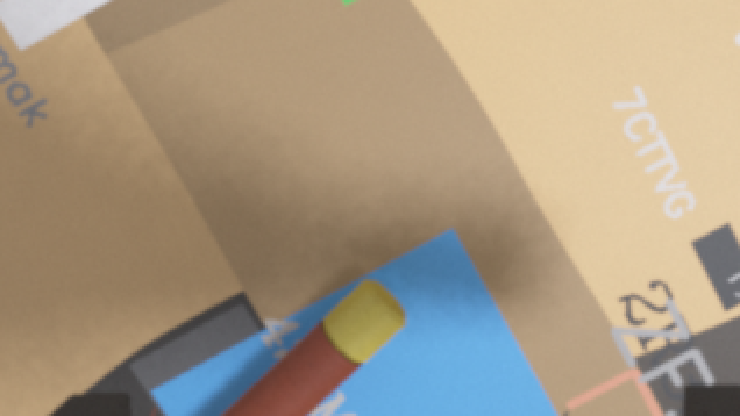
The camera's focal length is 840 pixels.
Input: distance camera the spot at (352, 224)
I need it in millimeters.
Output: Roughly 173 mm
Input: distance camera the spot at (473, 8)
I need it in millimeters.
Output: Roughly 163 mm
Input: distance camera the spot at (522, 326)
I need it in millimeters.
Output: Roughly 178 mm
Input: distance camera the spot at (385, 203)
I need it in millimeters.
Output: Roughly 172 mm
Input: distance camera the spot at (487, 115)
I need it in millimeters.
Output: Roughly 168 mm
